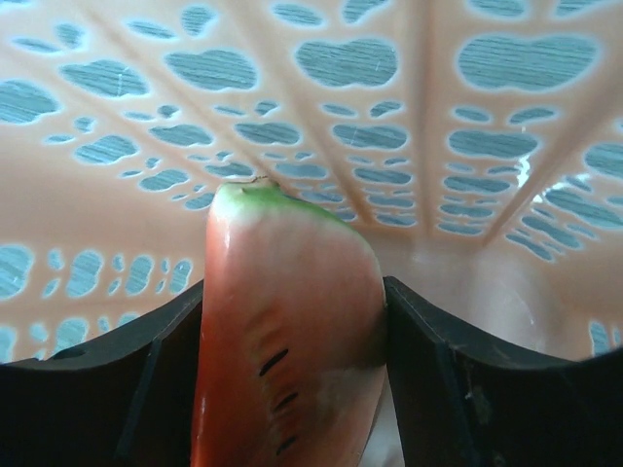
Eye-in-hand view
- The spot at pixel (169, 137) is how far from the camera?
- 90mm
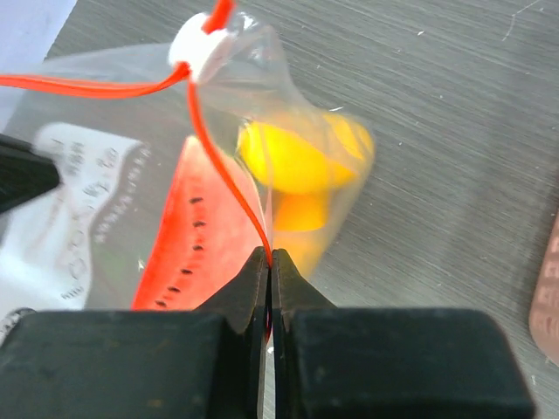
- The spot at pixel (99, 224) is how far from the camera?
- 417mm
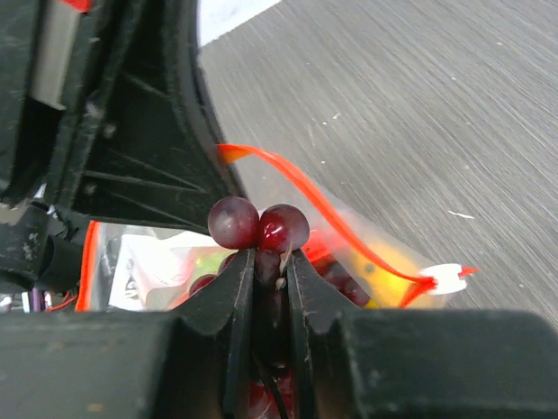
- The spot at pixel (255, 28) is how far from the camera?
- 544mm
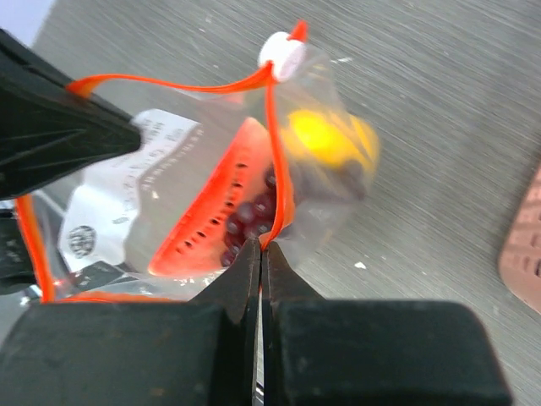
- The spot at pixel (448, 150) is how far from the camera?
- 359mm
